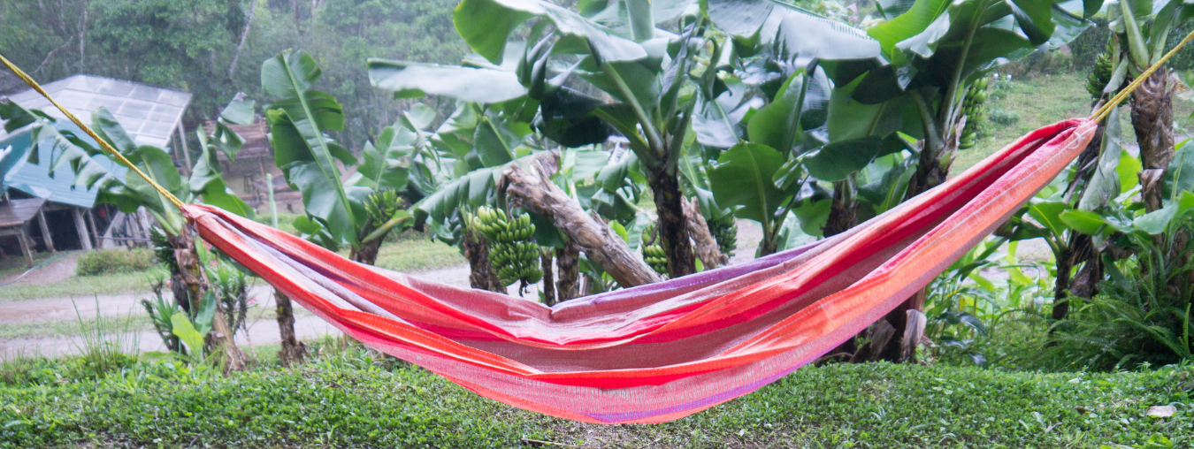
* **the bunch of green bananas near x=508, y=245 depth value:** 4.9 m
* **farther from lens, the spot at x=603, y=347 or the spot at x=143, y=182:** The spot at x=143, y=182
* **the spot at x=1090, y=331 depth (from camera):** 5.2 m
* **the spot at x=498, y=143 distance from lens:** 5.5 m
